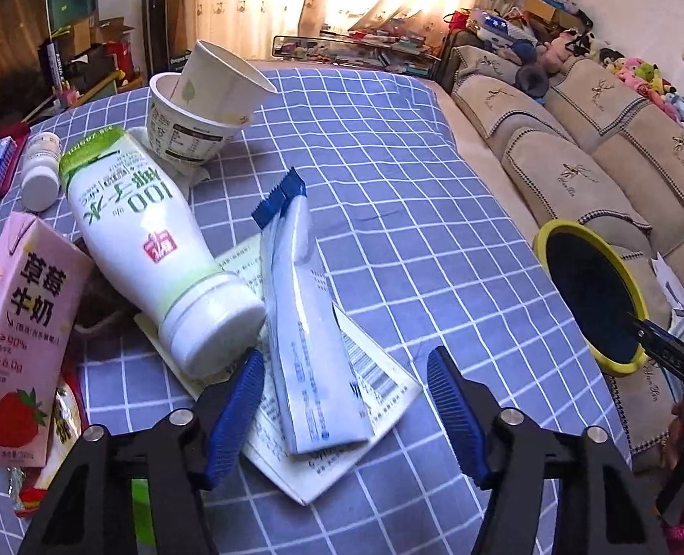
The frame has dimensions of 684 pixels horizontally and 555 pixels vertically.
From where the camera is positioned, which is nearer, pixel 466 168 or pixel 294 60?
pixel 466 168

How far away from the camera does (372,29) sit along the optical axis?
196.9cm

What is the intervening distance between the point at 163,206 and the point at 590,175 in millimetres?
1412

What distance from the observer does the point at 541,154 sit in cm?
106.6

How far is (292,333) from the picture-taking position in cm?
11.6

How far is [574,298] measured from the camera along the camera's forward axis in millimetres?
413

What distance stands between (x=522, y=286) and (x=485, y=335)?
0.215 feet

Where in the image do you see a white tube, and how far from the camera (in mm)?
(309, 329), 117 mm

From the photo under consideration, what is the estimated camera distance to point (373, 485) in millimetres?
131

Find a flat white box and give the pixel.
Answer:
(370, 391)

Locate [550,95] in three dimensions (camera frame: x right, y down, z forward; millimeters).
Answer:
(1369, -1196, 1495)

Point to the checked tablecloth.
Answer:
(396, 185)

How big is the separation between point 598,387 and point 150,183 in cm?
32.0

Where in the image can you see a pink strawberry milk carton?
(20,340)

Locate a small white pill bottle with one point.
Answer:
(40,175)

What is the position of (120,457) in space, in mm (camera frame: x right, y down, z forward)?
(-56, 46, 56)

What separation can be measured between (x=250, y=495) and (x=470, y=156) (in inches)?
61.03

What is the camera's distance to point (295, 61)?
1.928m

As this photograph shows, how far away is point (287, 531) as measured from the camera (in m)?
0.112

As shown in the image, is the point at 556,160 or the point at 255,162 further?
the point at 556,160

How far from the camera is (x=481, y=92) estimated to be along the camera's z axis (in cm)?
146.2

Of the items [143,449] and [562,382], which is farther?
[562,382]
